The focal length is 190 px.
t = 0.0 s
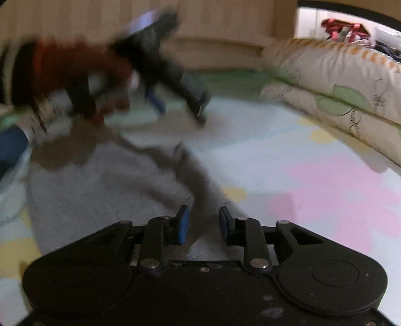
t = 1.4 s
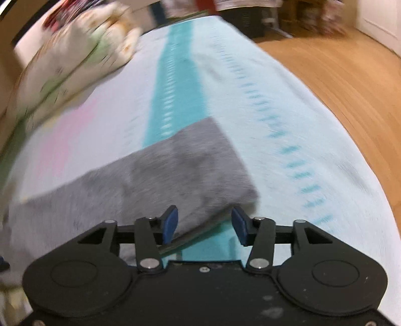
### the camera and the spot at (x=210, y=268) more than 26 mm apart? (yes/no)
Yes

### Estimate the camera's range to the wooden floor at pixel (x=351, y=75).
807 mm

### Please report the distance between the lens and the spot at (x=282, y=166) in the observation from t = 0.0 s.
242 mm

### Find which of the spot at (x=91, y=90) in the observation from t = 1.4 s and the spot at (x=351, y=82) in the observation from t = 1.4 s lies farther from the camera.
The spot at (x=351, y=82) in the observation from t = 1.4 s

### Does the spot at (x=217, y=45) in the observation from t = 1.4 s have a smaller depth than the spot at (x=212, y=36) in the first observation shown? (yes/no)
Yes

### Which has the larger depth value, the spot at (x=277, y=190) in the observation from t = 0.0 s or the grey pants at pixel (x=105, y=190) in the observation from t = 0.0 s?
The spot at (x=277, y=190) in the observation from t = 0.0 s

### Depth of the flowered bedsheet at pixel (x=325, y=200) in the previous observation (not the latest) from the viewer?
187 mm

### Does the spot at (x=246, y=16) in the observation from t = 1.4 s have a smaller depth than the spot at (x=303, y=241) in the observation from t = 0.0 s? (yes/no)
No

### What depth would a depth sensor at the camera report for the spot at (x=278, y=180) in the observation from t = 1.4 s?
191 mm

